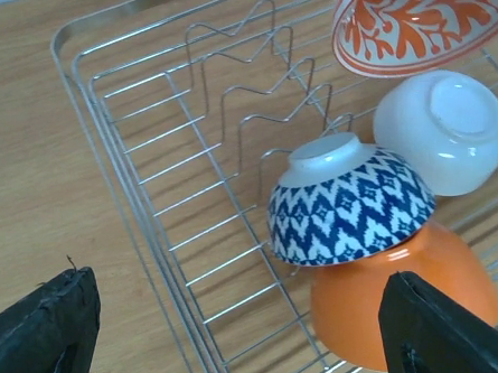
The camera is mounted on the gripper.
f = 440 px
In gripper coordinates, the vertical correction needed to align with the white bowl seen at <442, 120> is 6.2 cm down.
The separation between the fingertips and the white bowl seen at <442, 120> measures 29.4 cm.
